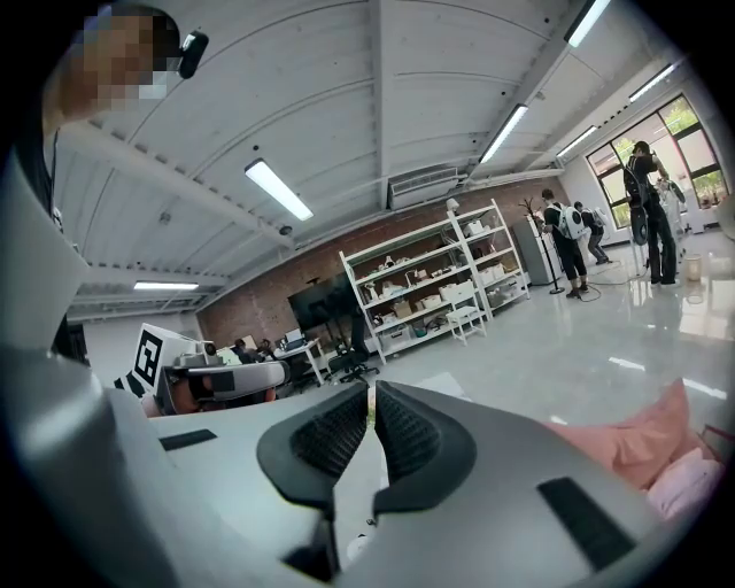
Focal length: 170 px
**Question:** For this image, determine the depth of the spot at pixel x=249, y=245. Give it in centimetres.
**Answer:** 307cm

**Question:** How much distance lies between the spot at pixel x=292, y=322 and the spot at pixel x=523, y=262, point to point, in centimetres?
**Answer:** 559cm

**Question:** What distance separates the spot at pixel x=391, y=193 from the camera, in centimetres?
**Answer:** 298cm

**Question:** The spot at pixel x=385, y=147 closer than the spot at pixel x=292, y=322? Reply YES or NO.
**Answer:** YES

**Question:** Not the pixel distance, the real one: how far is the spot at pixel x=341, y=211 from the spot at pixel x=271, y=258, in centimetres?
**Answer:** 192cm

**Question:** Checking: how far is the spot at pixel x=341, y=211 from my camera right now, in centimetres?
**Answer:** 336cm

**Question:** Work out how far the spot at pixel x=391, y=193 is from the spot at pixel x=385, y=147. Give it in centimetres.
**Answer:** 110cm

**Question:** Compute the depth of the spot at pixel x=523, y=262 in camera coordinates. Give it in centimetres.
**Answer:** 335cm

